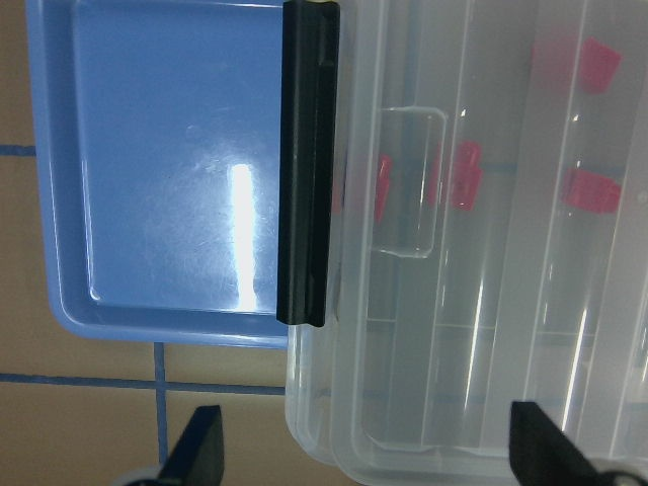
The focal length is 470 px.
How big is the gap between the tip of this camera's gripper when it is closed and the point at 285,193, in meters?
0.13

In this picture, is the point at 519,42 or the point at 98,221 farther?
the point at 98,221

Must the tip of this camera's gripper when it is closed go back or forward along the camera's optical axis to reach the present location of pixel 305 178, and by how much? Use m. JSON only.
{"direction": "forward", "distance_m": 0.084}

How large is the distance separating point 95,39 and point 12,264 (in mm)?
225

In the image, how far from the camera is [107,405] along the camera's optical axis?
48.0 centimetres

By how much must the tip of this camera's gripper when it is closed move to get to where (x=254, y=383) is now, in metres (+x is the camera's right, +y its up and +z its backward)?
(-0.084, -0.081, -0.309)

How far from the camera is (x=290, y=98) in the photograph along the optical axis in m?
0.24

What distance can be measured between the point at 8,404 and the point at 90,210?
23.4cm

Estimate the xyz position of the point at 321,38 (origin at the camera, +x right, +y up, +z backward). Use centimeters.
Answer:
(-0.3, 10.0, -22.9)

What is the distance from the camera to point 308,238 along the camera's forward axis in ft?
0.82

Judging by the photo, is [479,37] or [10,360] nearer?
[479,37]

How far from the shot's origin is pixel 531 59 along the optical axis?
1.275 feet

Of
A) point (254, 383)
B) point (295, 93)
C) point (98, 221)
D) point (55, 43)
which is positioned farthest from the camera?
point (254, 383)

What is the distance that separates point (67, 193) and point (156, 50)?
0.15 metres

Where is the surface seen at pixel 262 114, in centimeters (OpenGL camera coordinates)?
(-5.5, 11.3, -40.8)

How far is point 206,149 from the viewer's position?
0.42 meters

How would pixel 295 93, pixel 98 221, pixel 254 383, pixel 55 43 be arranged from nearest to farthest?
pixel 295 93
pixel 55 43
pixel 98 221
pixel 254 383

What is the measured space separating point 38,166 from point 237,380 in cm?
26.4

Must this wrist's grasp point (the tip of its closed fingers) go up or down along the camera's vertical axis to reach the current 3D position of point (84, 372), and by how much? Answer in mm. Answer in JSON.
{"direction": "down", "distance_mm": 70}

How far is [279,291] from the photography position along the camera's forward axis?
26.2 centimetres

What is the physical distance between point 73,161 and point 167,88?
0.11 meters

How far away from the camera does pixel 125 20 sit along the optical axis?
394 millimetres

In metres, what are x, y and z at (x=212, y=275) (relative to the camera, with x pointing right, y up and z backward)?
(-0.108, -0.029, -0.441)

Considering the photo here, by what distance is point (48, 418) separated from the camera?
0.49 meters

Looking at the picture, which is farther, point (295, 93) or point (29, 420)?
point (29, 420)

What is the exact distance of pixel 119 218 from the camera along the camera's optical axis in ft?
1.42

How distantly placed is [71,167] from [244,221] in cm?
15.7
